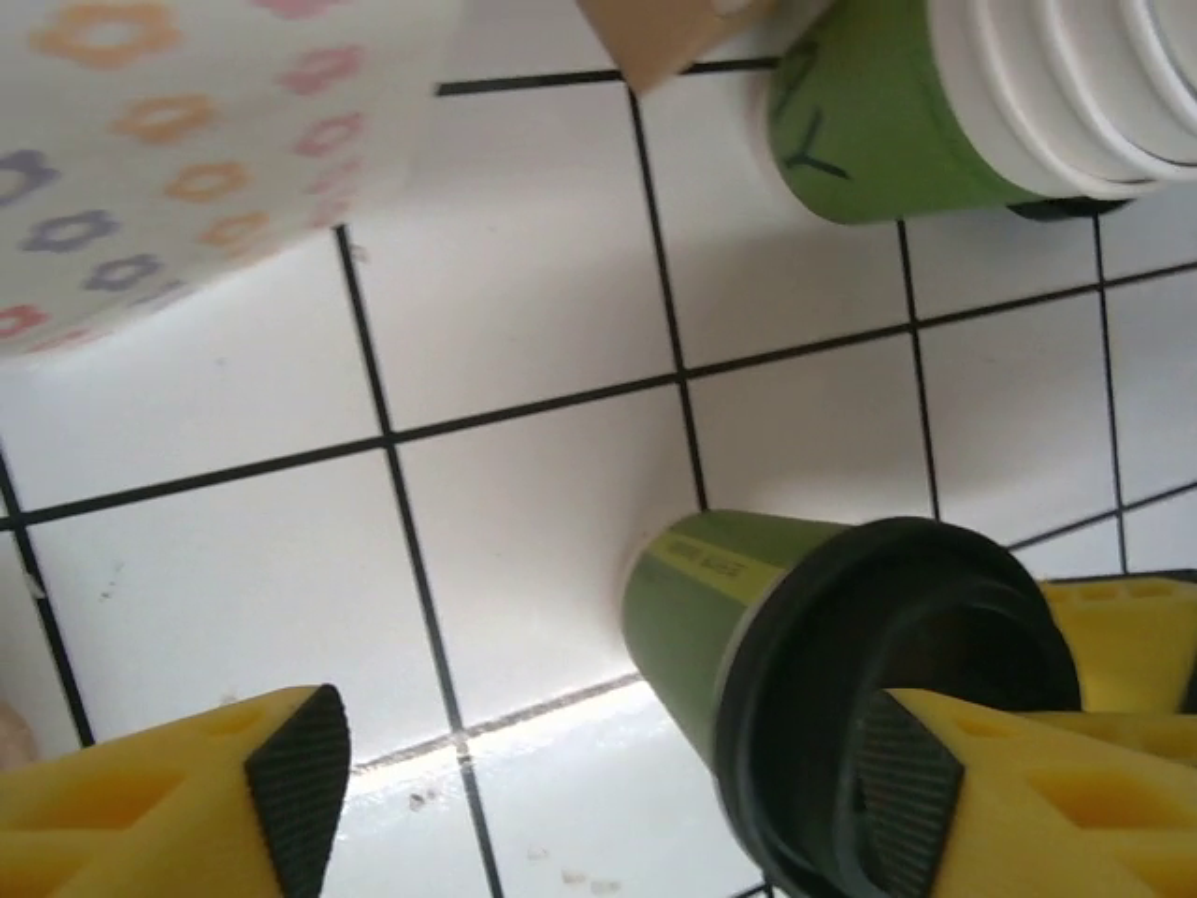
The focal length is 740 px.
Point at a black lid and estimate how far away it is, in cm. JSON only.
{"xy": [904, 599], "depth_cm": 14.7}
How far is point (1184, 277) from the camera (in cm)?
32.7
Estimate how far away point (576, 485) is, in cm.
24.7
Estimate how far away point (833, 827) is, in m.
0.136
